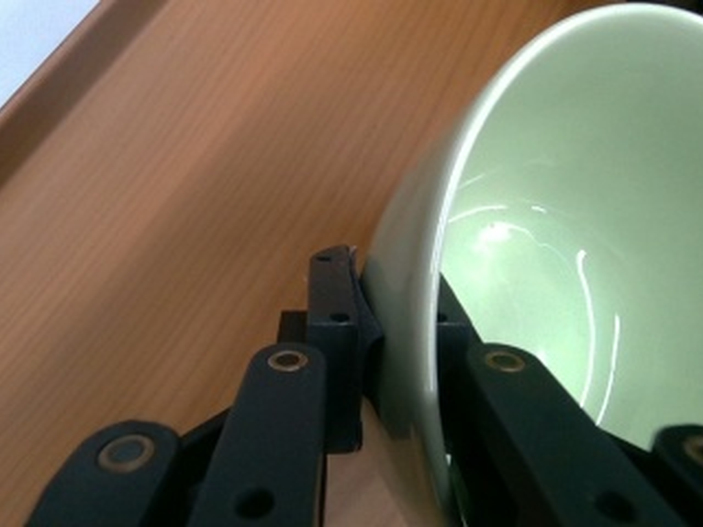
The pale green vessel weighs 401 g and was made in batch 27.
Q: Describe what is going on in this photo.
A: A black gripper has its two fingers on either side of the rim of a glossy, pale green bowl or cup. Behind it is a brown wood-grain surface, with a pale area past its edge in the upper left corner.
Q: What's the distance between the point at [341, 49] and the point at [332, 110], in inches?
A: 0.8 inches
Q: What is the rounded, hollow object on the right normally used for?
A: Holding food or drink
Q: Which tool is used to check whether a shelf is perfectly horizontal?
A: A spirit level
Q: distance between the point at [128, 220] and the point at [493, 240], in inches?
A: 4.0 inches
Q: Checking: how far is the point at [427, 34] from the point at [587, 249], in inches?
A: 3.7 inches
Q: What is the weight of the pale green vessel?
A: The pale green vessel weighs 401 g.
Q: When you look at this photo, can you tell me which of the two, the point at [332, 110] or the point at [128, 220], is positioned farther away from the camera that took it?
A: The point at [332, 110]
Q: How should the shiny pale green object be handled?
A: Hold it firmly but gently by the rim and set it down softly, as it may chip or break.
